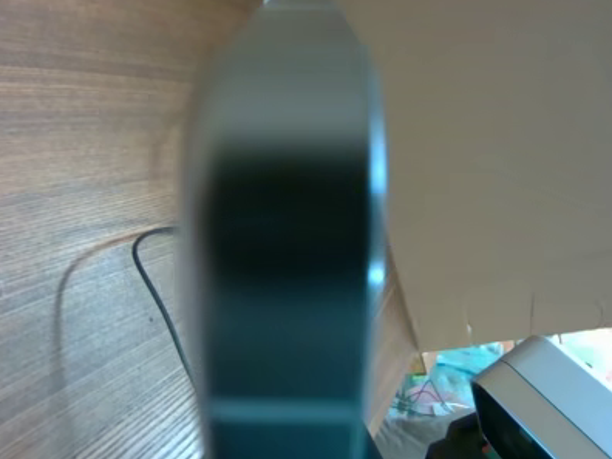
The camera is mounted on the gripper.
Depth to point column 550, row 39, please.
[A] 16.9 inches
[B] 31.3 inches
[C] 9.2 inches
[B]
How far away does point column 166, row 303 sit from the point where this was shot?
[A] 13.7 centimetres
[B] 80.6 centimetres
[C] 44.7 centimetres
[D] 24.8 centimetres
[C]
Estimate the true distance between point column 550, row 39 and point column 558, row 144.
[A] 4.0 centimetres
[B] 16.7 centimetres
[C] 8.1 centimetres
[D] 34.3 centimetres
[B]
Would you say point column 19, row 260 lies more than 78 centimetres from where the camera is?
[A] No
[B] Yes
[A]
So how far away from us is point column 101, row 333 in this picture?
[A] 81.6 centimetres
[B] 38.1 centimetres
[B]
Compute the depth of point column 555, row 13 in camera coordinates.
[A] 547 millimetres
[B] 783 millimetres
[B]
